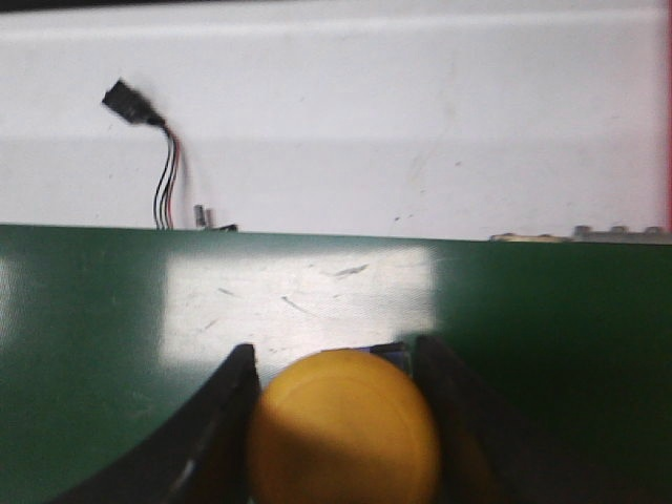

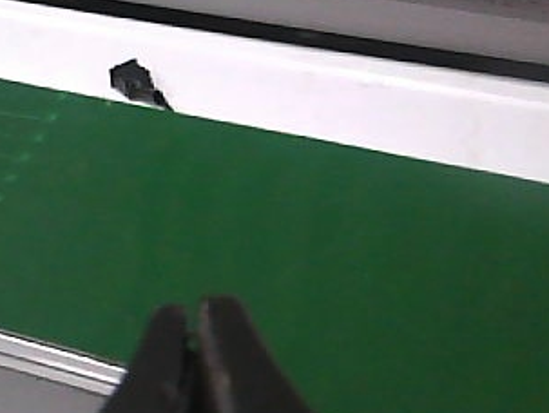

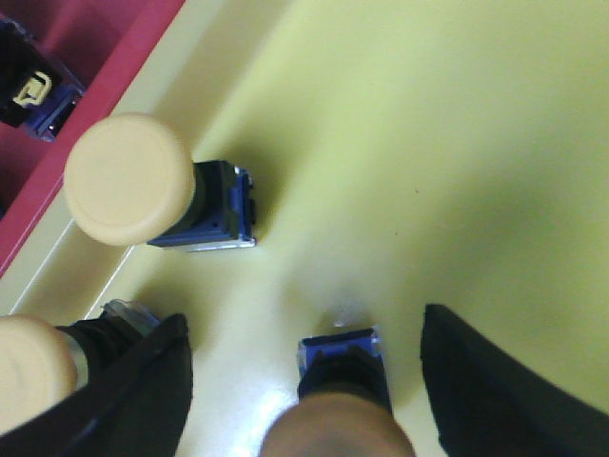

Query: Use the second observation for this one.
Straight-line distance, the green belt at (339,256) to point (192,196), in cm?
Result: around 7.1 cm
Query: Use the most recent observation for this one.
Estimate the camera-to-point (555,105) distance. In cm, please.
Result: around 18.8 cm
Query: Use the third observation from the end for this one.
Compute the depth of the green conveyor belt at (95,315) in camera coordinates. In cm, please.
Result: around 25.2 cm
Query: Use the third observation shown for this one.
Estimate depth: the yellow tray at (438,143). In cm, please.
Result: around 19.4 cm
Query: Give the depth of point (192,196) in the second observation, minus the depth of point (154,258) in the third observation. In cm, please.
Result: 19.1 cm
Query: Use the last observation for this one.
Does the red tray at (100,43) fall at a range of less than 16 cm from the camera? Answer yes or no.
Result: no
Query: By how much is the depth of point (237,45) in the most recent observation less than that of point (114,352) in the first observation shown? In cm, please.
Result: 4.1 cm
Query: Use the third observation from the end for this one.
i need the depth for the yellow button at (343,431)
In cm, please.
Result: around 9.0 cm
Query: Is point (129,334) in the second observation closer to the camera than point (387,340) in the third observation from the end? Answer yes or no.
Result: no
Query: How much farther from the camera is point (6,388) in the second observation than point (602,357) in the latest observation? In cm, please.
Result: 19.5 cm
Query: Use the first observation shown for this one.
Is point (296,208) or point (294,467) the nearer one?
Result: point (294,467)
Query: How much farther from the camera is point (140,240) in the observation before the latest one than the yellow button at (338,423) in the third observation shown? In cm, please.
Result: 28.3 cm
